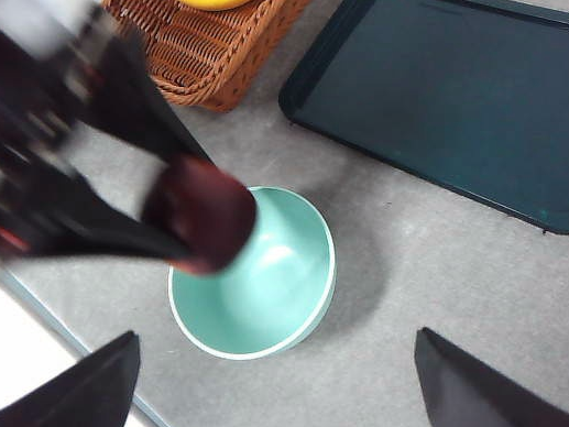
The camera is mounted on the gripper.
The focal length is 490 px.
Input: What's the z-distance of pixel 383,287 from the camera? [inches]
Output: 13.8
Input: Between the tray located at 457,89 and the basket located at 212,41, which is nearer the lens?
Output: tray
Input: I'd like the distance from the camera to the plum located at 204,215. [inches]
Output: 9.4
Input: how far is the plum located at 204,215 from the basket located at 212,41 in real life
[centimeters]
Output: 31.8
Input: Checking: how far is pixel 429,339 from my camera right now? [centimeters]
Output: 11.2
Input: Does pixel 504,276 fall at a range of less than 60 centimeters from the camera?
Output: yes
